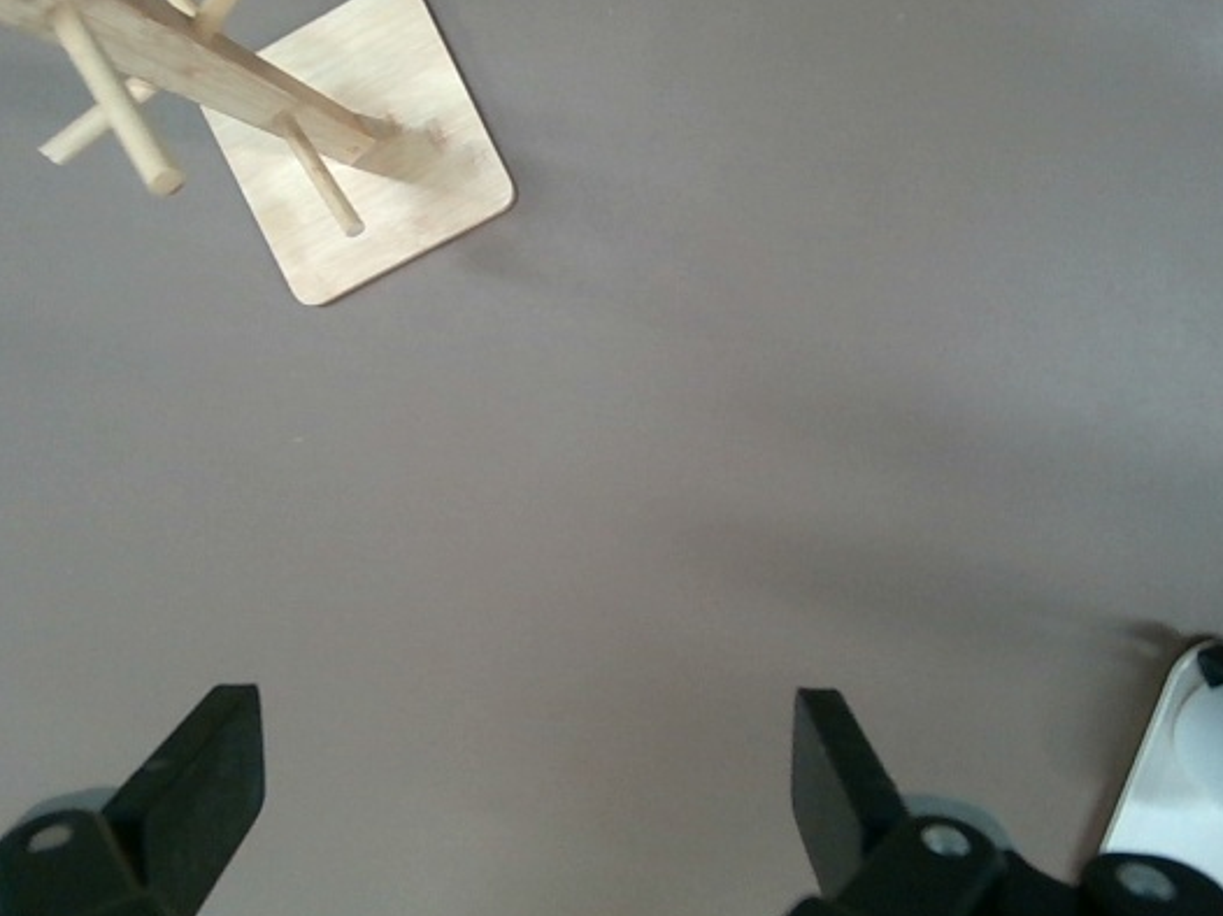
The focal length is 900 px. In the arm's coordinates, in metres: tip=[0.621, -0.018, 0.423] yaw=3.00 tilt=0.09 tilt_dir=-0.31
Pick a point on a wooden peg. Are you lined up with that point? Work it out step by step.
Wooden peg: at (161, 173)
Going straight down, the gripper lands at: (626, 443)
Error right in the image: about -0.117 m
Error up in the image: about 0.123 m
Image right, in the arm's axes = (cos(yaw), sin(yaw)) = (cos(3.00), sin(3.00)) = (-0.990, 0.141)
Image up, in the arm's axes = (-sin(yaw), cos(yaw)) = (-0.141, -0.990)
Move = error right * image right + error up * image up = -0.117 * (-0.990, 0.141) + 0.123 * (-0.141, -0.990) = (0.098, -0.138) m
Target = tip + move = (0.621, -0.018) + (0.098, -0.138) = (0.719, -0.156) m
Length of the move = sqrt(0.098^2 + (-0.138)^2) = 0.169 m
Lined up (within 0.02 m)? 0.169 >= 0.02, so no
